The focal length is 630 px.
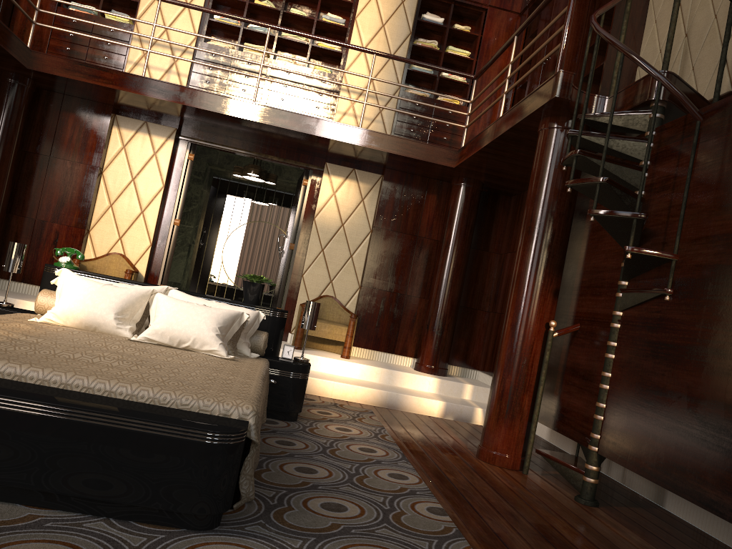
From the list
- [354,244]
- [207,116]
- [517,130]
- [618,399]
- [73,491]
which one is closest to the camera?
[73,491]

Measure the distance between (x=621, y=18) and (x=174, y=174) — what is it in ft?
14.1

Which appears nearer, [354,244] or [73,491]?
[73,491]

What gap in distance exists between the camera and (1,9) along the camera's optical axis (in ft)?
19.5

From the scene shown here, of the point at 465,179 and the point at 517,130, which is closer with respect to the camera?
the point at 517,130

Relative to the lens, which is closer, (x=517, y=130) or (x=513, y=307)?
(x=513, y=307)

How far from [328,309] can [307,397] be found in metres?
1.42

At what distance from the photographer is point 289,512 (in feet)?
7.62

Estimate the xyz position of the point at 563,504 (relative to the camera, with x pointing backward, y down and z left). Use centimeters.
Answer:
(-327, 119, -102)

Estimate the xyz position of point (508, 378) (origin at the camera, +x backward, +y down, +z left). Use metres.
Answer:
(-3.91, 0.64, -0.88)

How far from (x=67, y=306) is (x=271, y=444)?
1.27 m

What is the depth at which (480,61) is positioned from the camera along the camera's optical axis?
6716mm

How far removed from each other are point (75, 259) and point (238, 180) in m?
2.95

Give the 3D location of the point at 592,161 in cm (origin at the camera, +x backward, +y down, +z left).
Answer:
(-338, -60, -121)

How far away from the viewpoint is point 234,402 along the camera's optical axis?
225 cm

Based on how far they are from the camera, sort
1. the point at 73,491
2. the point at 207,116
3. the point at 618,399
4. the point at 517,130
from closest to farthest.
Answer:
1. the point at 73,491
2. the point at 618,399
3. the point at 517,130
4. the point at 207,116

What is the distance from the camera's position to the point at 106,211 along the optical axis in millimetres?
6155

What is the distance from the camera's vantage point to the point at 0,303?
148 inches

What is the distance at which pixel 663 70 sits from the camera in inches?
135

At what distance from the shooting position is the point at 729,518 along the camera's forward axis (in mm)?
2372

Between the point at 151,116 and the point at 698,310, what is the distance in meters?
5.26

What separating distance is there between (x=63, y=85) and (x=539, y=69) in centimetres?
436

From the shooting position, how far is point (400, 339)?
6.39 m
